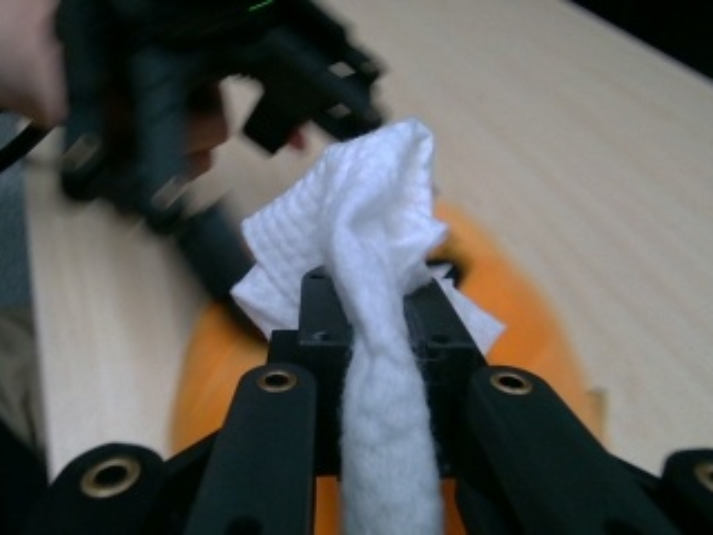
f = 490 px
Looking through the camera, the surface at 266,241 is about 0.101 meters away.
As the crow flies, the wipe at 368,235 to the surface at 47,166 is 0.270 meters.
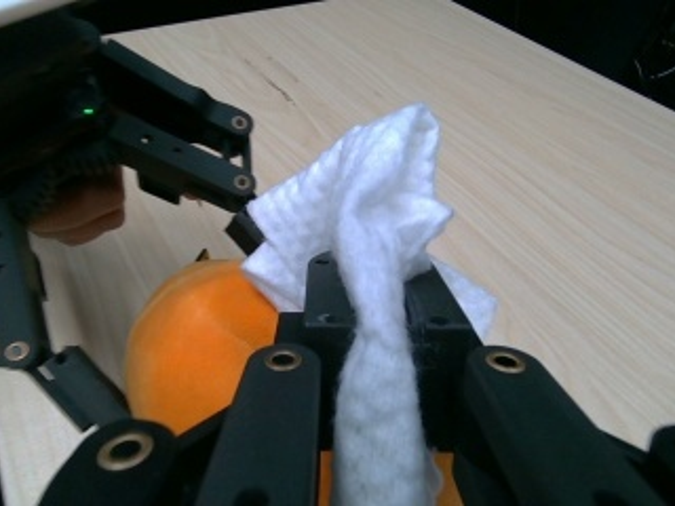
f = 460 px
Looking through the camera, the surface at 182,348 is about 0.104 meters away.
As the crow flies, the white wipe at 370,243 to the toy at 190,338 is 0.049 meters.
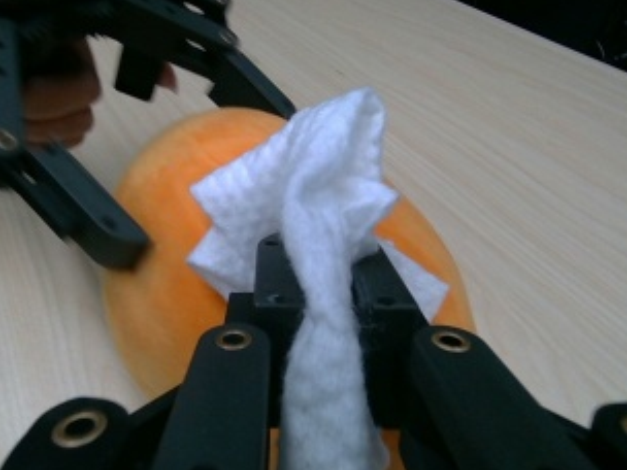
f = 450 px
Looking through the camera, the toy at 161,275 is about 0.107 meters away.
As the crow flies, the toy at 161,275 to the bunched white wipe at 328,194 is 0.047 meters.
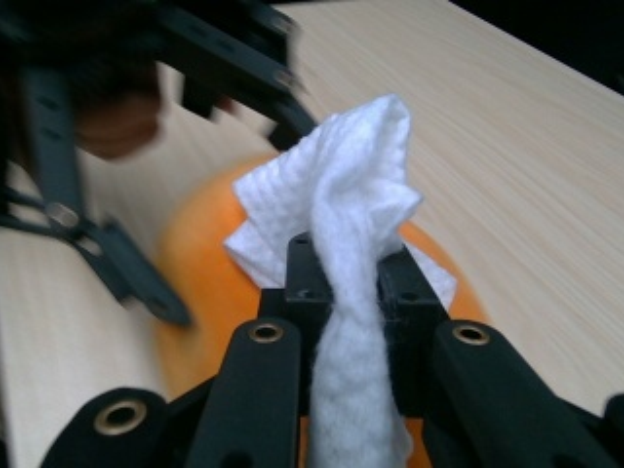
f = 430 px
Looking through the camera, the bunched white wipe at 355,283 is about 0.080 meters away.
As the crow flies, the surface at 545,225 to the bunched white wipe at 355,283 is 0.275 meters.
